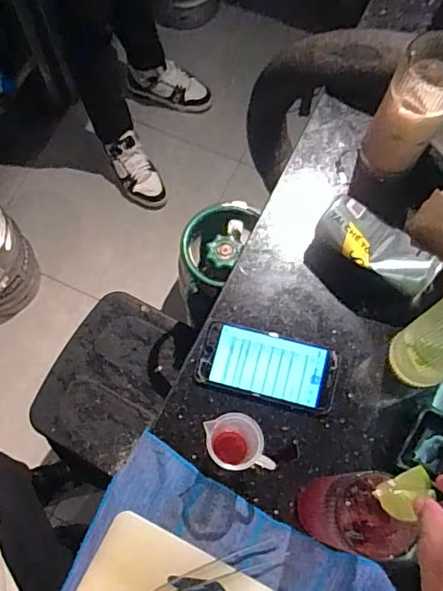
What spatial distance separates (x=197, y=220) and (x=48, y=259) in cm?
79.4

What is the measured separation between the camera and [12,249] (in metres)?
1.188

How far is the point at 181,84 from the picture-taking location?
1.547m

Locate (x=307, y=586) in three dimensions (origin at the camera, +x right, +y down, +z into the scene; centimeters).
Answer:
(8.6, 29.5, 46.5)

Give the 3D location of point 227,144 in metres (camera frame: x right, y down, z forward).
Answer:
(0.008, -0.433, 1.567)

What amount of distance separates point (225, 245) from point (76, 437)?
43.2 cm

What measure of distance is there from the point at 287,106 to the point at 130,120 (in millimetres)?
896

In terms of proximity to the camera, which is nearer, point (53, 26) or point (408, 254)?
point (408, 254)

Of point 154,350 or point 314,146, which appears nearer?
point 314,146

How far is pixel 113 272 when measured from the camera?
141.1 centimetres

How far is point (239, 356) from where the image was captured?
0.554 metres

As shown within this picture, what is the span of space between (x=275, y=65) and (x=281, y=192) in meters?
0.212

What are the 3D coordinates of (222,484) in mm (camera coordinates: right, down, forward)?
(0, 204, 501)

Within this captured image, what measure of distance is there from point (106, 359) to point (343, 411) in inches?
20.07

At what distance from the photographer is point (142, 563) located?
1.504 ft

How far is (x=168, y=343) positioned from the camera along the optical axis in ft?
3.012

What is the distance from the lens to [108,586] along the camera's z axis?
44.6 centimetres

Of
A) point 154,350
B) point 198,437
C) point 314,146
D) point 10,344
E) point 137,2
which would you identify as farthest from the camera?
point 137,2

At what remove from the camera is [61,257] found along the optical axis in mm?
1425

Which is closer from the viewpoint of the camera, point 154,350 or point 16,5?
point 154,350

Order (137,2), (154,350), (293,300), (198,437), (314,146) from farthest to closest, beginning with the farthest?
(137,2) > (154,350) > (314,146) > (293,300) > (198,437)

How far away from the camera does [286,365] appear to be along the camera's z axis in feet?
1.803

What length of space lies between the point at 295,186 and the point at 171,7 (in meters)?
1.191
